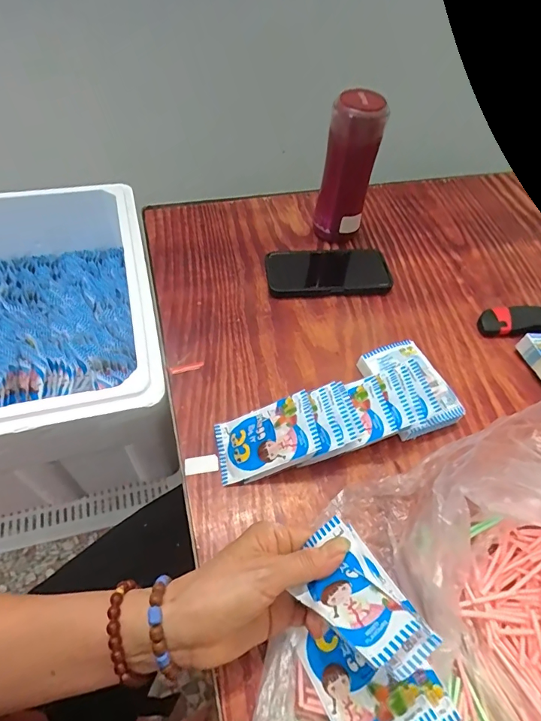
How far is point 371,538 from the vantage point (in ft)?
1.245

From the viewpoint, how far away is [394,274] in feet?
1.941

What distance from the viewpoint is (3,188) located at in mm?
620

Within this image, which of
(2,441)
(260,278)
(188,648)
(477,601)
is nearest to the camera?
(188,648)

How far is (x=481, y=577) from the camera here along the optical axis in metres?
0.349

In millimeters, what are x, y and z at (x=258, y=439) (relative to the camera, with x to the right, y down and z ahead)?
(-12, 77, 410)

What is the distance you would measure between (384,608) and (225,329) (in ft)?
1.162

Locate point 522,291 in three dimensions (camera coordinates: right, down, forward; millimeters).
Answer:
(355, -98, 594)

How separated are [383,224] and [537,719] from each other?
23.27 inches

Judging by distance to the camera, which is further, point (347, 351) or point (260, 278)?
point (260, 278)

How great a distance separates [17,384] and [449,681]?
0.612 meters

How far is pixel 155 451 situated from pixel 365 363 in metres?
0.278

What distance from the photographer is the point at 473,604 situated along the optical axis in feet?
1.111

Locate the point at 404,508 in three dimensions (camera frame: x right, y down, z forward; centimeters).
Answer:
(12.6, 13.8, 39.5)

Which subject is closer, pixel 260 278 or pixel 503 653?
pixel 503 653

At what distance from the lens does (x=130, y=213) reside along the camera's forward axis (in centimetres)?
65.3

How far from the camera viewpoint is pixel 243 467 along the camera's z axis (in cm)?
40.1

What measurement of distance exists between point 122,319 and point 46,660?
46.7 cm

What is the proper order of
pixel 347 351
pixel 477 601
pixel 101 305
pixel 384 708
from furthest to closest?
pixel 101 305 → pixel 347 351 → pixel 477 601 → pixel 384 708

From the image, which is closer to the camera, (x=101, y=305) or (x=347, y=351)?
(x=347, y=351)

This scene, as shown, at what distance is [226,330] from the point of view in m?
0.521

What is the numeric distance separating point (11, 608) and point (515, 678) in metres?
0.359

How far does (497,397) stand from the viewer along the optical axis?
0.479 m
